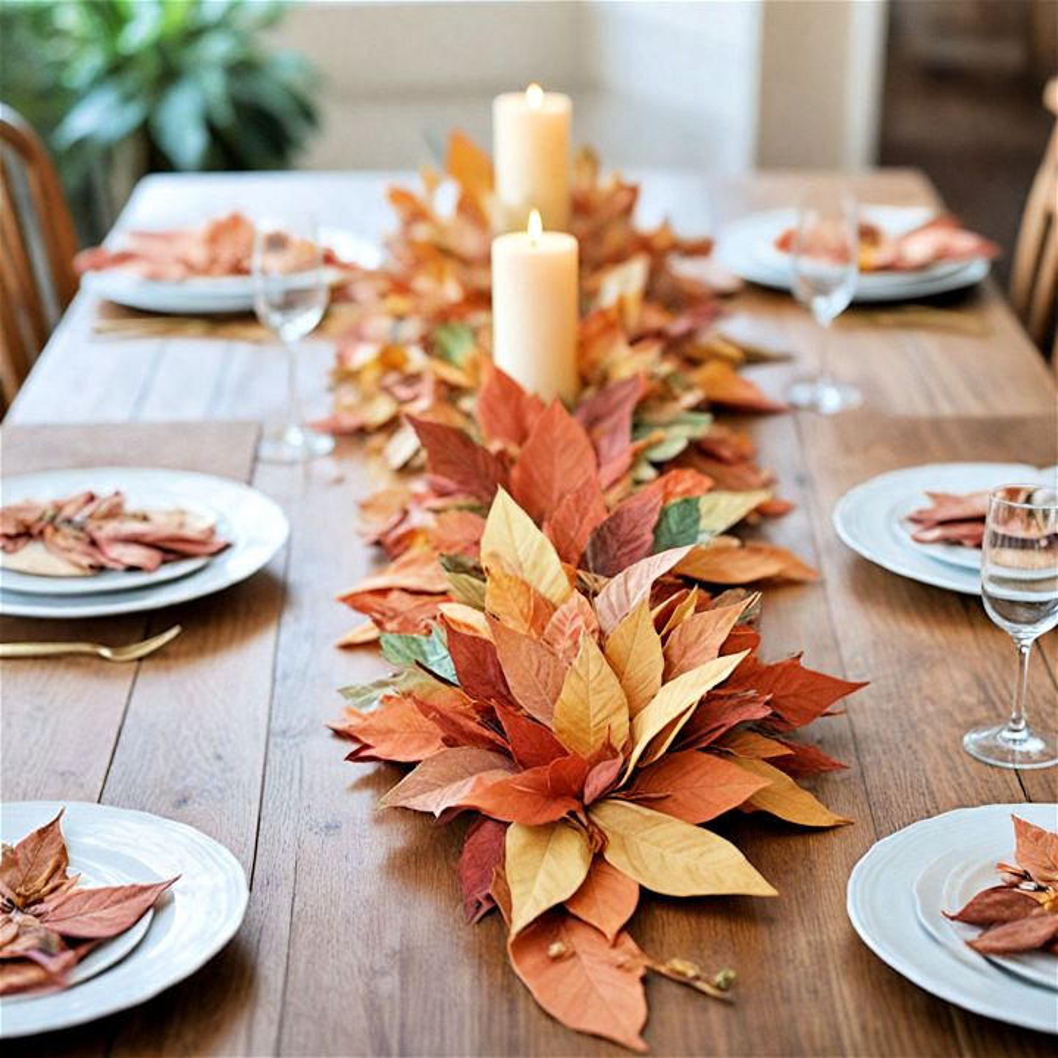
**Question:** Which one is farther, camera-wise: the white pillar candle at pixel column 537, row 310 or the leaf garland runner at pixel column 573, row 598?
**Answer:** white pillar candle

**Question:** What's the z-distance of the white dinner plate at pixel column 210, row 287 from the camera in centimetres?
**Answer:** 253

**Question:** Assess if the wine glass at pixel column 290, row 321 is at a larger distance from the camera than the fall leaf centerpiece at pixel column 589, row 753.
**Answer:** yes

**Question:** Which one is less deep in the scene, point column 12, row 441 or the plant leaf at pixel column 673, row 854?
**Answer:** plant leaf at pixel column 673, row 854

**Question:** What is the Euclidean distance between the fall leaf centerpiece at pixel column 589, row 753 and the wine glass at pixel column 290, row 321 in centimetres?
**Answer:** 72

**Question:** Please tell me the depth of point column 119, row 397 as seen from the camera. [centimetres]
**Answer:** 231

